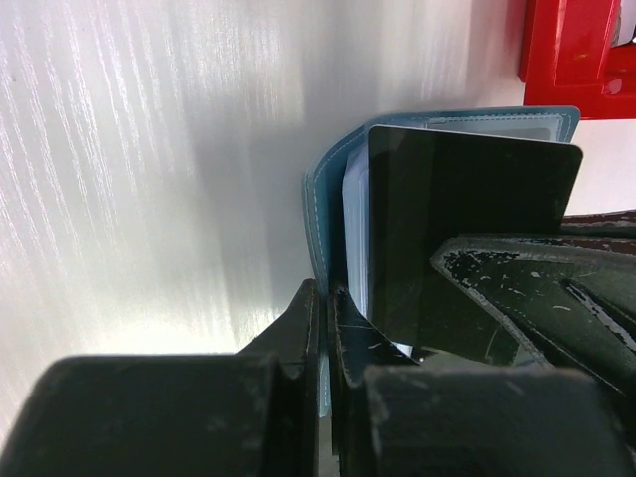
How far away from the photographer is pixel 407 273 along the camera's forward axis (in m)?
0.129

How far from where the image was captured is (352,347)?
8.3cm

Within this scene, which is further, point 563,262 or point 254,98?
point 254,98

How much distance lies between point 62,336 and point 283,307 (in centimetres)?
8.6

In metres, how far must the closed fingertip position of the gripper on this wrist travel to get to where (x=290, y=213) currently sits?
0.036

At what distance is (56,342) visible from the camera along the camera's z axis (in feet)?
0.442

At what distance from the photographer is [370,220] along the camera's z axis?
12.1 centimetres

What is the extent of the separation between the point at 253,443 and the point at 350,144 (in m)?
0.117

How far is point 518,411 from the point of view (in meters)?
0.031

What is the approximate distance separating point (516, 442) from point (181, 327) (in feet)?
0.486

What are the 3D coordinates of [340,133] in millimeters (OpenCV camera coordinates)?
(7, -43, 158)

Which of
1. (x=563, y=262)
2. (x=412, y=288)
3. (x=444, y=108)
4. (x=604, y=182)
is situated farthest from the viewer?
(x=604, y=182)

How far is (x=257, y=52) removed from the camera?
0.130 metres

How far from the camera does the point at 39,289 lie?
0.411 feet

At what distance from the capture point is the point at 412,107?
17.2cm

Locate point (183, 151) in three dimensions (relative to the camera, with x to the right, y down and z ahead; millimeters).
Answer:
(-47, -30, 131)

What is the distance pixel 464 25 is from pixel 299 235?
116 millimetres

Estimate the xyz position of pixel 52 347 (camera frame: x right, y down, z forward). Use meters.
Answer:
(-0.095, 0.038, 0.135)

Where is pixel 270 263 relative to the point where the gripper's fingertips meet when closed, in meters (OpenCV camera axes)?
(-0.023, -0.009, 0.018)

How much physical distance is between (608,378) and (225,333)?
13.7cm

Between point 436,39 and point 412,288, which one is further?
point 436,39

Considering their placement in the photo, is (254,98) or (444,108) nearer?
(254,98)

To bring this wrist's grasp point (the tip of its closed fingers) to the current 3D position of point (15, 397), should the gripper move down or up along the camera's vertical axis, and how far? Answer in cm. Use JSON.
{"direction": "down", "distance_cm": 3.7}

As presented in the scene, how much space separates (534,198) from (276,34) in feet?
0.319

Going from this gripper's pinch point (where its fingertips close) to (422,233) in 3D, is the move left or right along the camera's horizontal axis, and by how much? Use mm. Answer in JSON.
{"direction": "right", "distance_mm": 30}

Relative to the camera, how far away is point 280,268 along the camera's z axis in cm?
17.1

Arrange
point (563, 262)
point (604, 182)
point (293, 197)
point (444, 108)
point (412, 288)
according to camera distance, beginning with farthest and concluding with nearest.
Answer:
point (604, 182), point (444, 108), point (293, 197), point (412, 288), point (563, 262)
